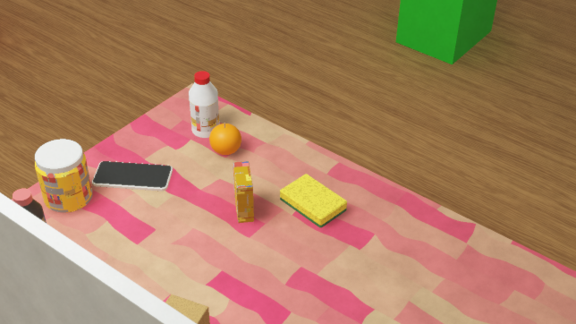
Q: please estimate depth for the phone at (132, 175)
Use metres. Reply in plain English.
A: I'd estimate 1.56 meters.
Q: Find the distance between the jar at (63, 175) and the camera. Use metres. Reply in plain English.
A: Depth: 1.43 meters.
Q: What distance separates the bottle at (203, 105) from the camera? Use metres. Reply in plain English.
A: It's about 1.61 meters away.
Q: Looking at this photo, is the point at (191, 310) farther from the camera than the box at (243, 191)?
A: no
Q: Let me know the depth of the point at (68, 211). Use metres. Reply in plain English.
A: The depth is 1.48 meters.
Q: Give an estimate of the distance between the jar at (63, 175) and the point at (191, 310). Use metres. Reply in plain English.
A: The distance is about 0.38 meters.
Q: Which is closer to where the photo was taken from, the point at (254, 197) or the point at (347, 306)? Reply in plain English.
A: The point at (347, 306), by the look of it.
